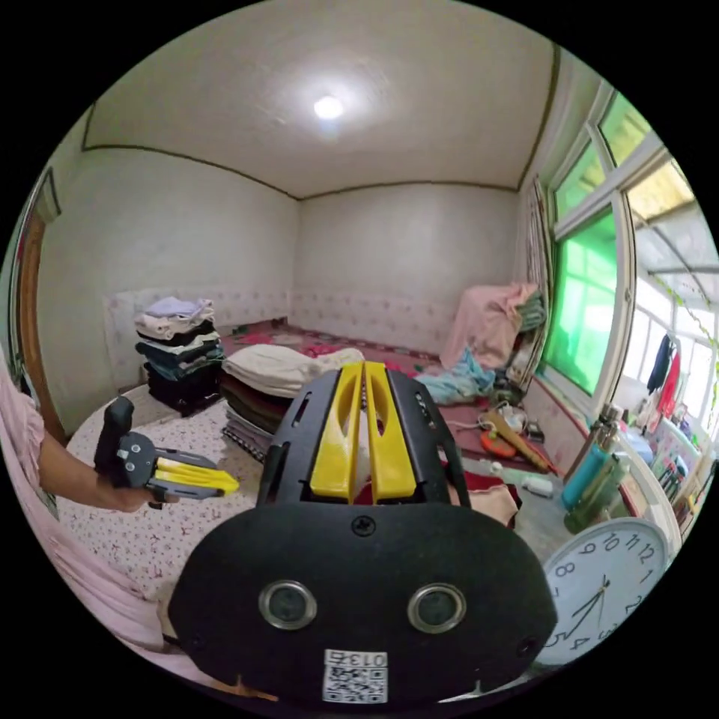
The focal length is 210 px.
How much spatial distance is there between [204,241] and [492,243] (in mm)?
2874

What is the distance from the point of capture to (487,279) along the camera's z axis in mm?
1785

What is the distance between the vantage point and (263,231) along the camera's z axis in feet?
6.930

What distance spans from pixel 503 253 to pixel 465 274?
47.4 centimetres

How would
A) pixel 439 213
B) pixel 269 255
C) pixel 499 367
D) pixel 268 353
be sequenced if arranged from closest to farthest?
pixel 268 353 → pixel 499 367 → pixel 439 213 → pixel 269 255

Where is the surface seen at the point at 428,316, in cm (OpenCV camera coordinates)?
(76.6, -51.7, 216.3)

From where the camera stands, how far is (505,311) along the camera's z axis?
4.289 feet

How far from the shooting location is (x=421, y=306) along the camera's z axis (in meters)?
2.169

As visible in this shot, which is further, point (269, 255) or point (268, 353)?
point (269, 255)

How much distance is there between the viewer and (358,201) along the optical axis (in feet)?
6.900

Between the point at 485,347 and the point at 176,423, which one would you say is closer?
the point at 176,423

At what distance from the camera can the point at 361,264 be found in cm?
230.1

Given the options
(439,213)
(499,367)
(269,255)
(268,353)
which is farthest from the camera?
(269,255)

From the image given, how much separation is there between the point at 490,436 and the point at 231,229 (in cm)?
283.9

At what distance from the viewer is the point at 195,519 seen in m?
0.320

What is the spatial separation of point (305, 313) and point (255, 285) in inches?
30.59

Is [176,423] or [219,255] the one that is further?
[219,255]

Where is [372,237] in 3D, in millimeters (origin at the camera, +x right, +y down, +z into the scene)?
(172, -1455, 2159)

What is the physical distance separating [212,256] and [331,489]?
2.475 metres

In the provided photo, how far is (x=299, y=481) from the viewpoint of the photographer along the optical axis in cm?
6.1

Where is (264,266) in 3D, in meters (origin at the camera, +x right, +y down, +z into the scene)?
(-1.150, -1.215, 2.306)

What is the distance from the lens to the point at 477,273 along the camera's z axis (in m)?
1.812

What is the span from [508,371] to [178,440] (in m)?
1.964
